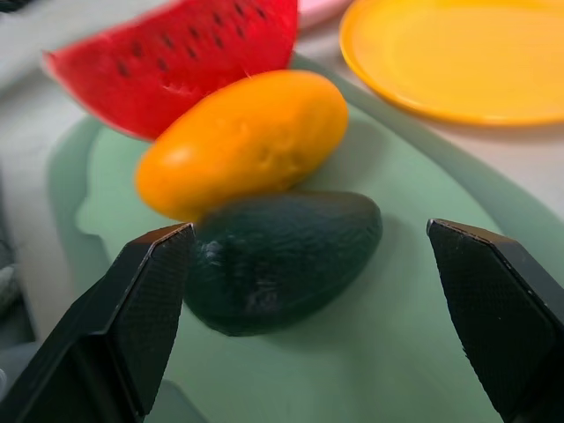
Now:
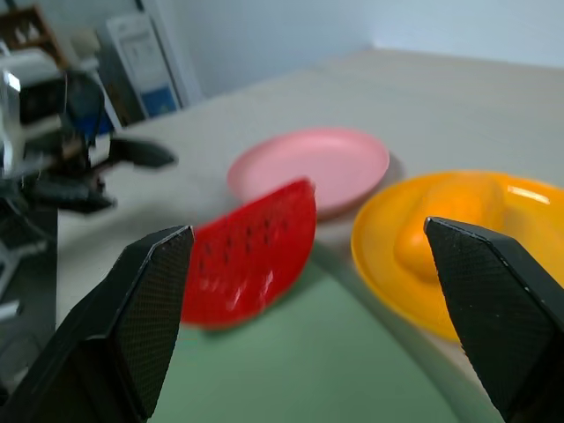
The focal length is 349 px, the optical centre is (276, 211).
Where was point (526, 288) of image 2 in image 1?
on the gripper
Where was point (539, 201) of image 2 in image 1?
out of view
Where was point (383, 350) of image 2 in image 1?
[380, 144]
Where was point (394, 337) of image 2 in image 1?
[390, 132]
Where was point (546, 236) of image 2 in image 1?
[549, 24]
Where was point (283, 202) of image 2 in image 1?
out of view
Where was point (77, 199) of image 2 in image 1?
out of view
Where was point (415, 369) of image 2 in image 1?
[415, 157]
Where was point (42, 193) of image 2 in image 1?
out of view
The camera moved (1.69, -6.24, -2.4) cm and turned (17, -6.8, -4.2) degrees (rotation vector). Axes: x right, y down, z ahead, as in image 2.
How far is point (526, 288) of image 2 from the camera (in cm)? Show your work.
Same point in image 1: it moves with the camera, so can't triangulate
Depth by eye ≈ 6.3 cm
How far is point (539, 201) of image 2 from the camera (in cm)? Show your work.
Same point in image 1: out of view, so can't triangulate
Depth by eye ≈ 29.0 cm
